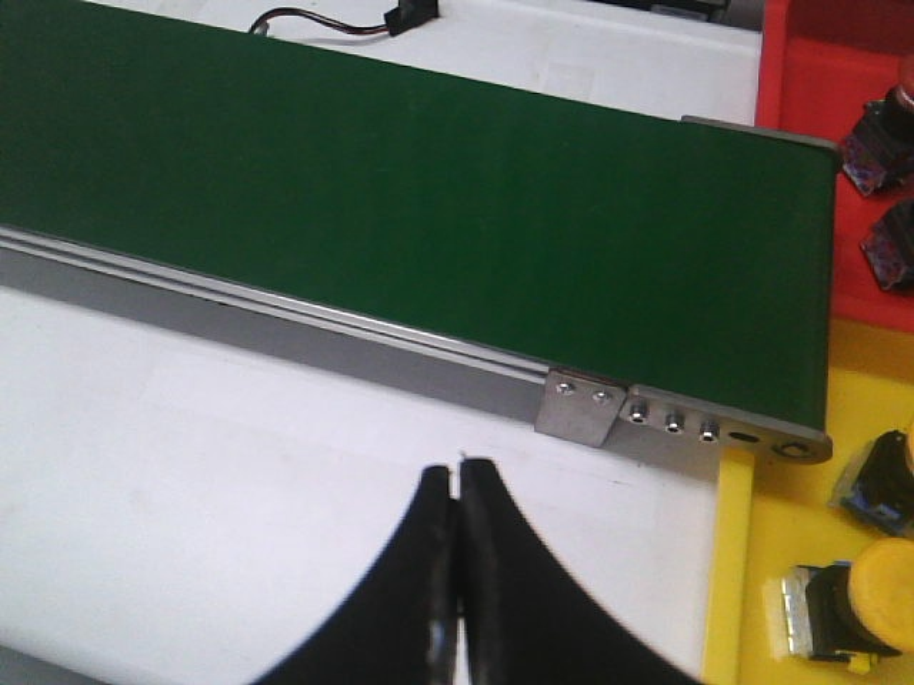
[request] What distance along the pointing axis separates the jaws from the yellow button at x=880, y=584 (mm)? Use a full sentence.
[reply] Along where the gripper points, the separation between its tips and the yellow button at x=880, y=584 is 99 mm.
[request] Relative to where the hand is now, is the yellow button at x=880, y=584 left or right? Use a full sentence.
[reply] With the gripper as reference, the yellow button at x=880, y=584 sits to the right.
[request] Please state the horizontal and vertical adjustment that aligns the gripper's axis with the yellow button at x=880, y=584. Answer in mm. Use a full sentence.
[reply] To center the yellow button at x=880, y=584 on the tool axis, the gripper moves 142 mm to the right and 96 mm down.
